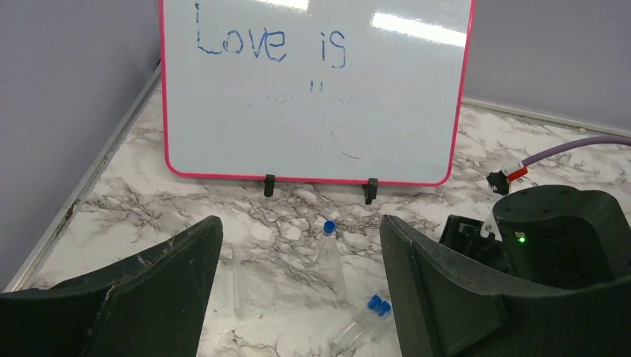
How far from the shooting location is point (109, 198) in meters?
0.448

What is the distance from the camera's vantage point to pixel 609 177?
59.9 cm

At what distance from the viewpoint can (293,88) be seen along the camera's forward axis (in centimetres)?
44.5

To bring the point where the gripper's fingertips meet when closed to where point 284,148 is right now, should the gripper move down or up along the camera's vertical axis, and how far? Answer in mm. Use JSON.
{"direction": "up", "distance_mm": 67}

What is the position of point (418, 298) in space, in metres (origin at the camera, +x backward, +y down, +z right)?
(-0.097, 0.035, 0.030)

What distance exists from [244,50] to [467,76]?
1.505ft

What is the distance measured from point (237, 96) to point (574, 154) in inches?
25.19

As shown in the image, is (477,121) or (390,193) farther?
(477,121)

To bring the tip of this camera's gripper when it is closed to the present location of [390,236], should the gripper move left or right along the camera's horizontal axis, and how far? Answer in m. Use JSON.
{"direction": "right", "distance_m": 0.036}

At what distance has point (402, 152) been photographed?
0.474 m

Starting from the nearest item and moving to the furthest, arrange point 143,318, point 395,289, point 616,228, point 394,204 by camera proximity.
point 143,318 → point 395,289 → point 616,228 → point 394,204

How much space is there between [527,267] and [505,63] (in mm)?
524

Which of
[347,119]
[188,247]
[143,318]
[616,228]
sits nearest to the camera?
[143,318]

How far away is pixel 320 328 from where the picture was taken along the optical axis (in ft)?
1.283

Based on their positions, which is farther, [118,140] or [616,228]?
[118,140]

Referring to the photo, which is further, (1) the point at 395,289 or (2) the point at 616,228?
(2) the point at 616,228

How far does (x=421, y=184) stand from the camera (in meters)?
0.487

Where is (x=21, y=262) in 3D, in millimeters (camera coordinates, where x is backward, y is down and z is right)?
(-411, 103, -382)

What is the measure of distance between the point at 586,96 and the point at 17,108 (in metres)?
0.939

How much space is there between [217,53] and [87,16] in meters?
0.207

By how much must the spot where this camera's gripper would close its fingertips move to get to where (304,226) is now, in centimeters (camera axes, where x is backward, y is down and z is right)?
(-31.4, 4.5, -1.3)

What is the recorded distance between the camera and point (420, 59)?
1.462 ft

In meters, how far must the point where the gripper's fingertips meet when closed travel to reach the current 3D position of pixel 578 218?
0.176

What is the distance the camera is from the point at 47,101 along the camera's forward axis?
1.354 ft

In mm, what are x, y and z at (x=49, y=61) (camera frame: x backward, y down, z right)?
(-406, -154, -343)

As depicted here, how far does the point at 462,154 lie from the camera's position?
0.583 meters
